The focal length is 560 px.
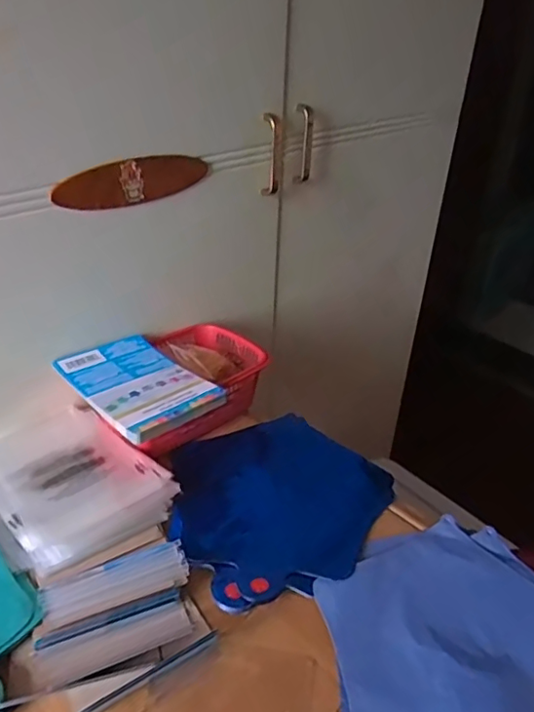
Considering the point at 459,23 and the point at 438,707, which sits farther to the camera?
the point at 459,23

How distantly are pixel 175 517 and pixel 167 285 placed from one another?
1.055 ft

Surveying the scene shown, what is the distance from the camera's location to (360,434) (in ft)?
5.151

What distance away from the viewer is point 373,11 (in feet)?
3.734

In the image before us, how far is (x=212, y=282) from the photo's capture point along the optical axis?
0.804 m

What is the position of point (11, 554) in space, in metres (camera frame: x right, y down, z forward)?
(-0.237, 0.184, 0.516)

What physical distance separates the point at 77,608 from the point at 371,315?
1.076 metres

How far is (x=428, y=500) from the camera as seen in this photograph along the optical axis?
1.200 meters

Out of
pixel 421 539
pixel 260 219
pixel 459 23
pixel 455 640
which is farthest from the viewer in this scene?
pixel 459 23

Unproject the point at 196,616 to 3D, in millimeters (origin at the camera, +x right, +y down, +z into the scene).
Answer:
(-61, 225, 480)

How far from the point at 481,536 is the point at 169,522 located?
318 millimetres

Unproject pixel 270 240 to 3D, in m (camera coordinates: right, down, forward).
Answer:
(0.005, -0.173, 0.833)

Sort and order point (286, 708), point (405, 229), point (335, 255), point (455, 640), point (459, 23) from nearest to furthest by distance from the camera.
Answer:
point (286, 708) < point (455, 640) < point (459, 23) < point (405, 229) < point (335, 255)

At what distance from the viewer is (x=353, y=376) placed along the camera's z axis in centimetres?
151.0

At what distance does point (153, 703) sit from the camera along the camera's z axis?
42.4 centimetres

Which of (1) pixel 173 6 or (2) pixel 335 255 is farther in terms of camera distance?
(2) pixel 335 255

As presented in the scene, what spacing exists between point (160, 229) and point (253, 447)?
0.984ft

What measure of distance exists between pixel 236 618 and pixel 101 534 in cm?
14.8

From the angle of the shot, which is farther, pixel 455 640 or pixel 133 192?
pixel 133 192

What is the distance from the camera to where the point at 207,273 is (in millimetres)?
789

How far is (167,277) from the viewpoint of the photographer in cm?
74.8

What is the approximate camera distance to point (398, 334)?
1.393m

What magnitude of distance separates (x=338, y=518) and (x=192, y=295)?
1.225ft
